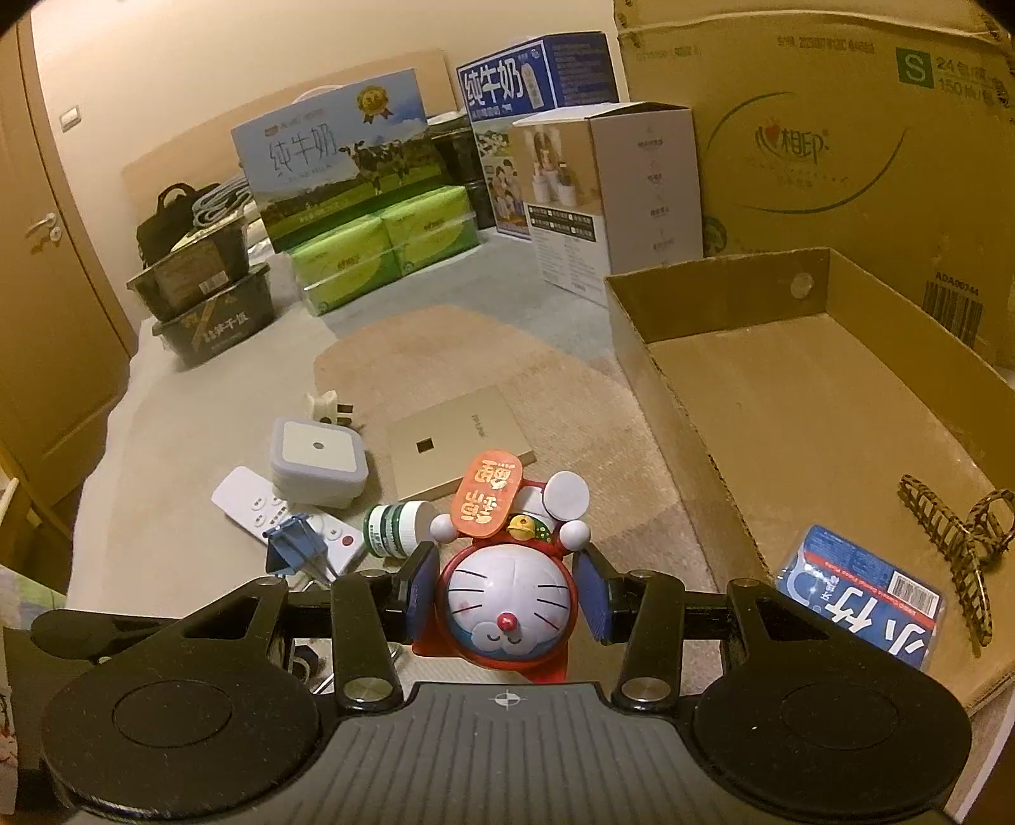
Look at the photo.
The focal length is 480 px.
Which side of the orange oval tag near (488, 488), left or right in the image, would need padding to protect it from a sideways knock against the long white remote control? Left
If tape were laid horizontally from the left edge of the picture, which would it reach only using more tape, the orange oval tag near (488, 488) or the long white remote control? The orange oval tag
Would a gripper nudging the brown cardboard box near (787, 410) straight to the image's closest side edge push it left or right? Right
